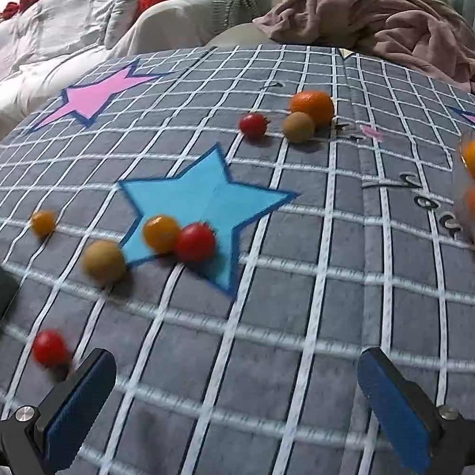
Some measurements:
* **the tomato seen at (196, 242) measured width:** 0.022 m
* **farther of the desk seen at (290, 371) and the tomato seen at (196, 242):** the tomato
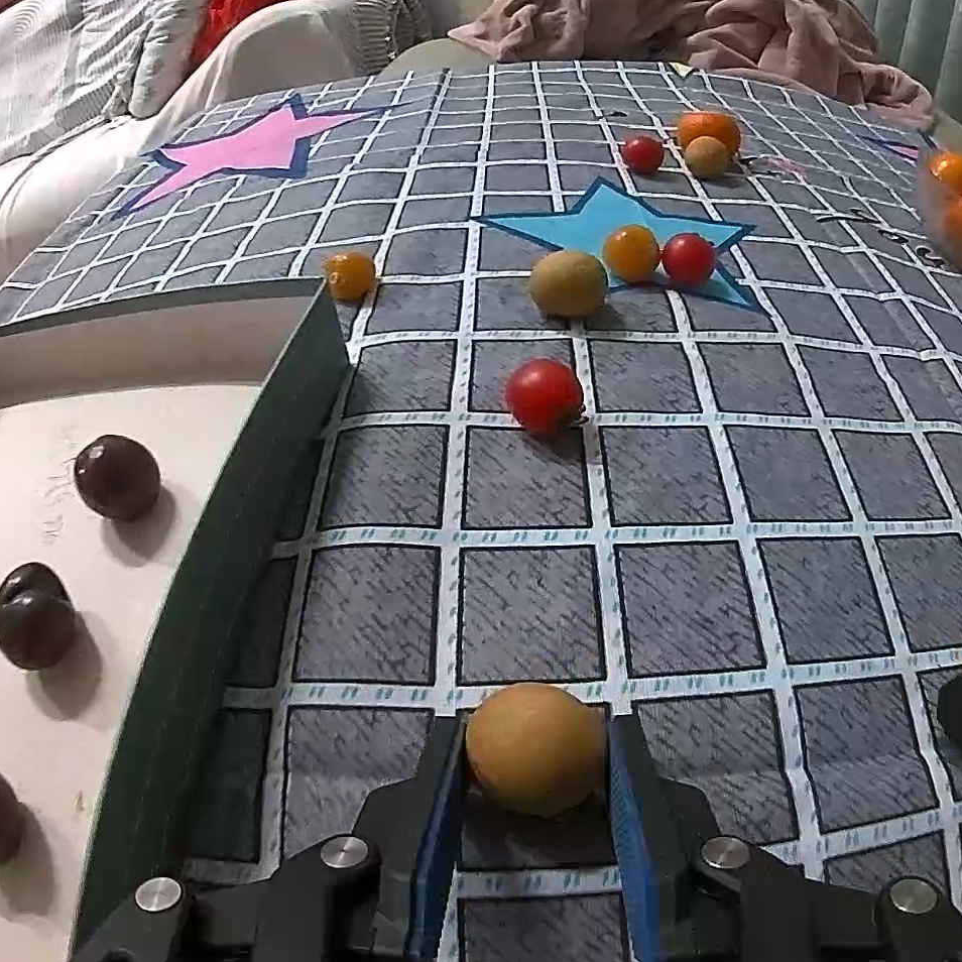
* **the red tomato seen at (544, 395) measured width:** 0.023 m
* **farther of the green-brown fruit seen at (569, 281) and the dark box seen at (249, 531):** the green-brown fruit
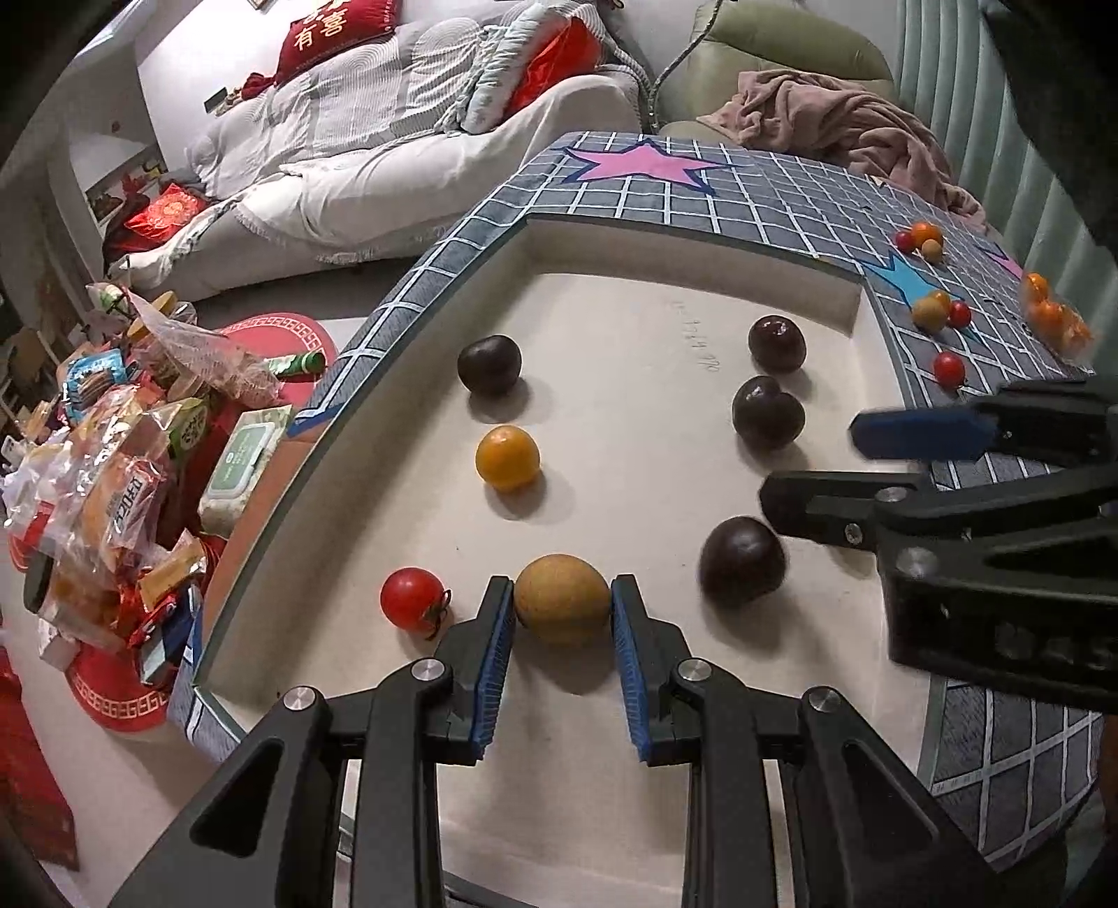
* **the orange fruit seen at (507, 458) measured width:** 0.022 m
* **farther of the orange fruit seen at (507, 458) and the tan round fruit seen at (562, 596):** the orange fruit
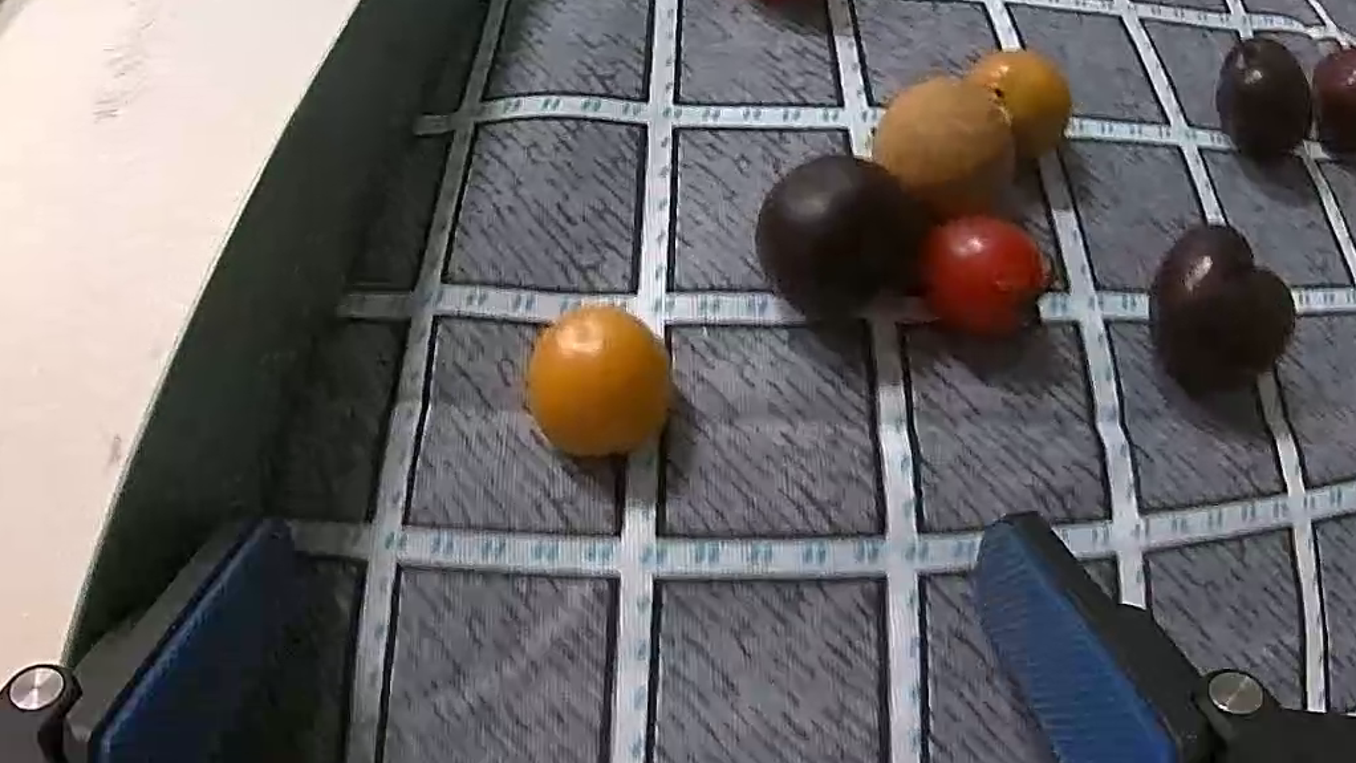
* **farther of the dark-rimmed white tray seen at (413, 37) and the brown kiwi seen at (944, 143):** the dark-rimmed white tray
